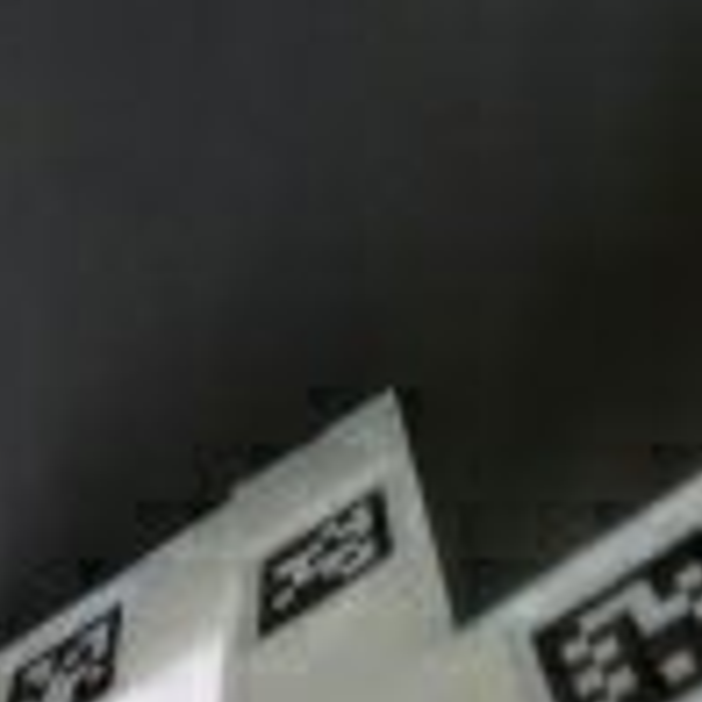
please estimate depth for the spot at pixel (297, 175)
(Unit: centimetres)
19.2 centimetres.
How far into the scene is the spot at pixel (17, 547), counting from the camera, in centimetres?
19.6 centimetres.
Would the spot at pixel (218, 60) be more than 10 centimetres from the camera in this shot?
Yes.
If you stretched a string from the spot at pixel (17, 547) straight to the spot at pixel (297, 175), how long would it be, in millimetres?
61 millimetres.
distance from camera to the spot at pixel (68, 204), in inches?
7.5 inches.
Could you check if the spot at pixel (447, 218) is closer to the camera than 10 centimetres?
No.
